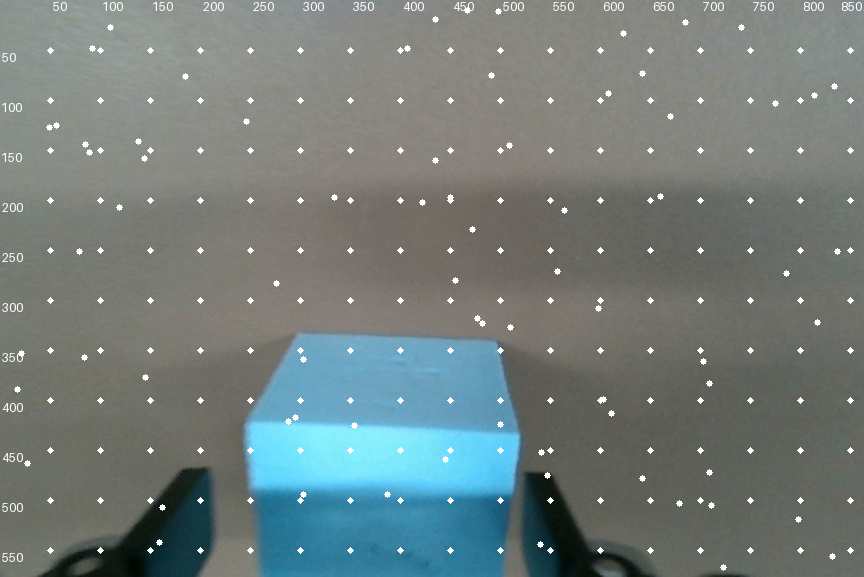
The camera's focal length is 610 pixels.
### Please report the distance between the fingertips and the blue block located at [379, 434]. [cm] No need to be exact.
4 centimeters

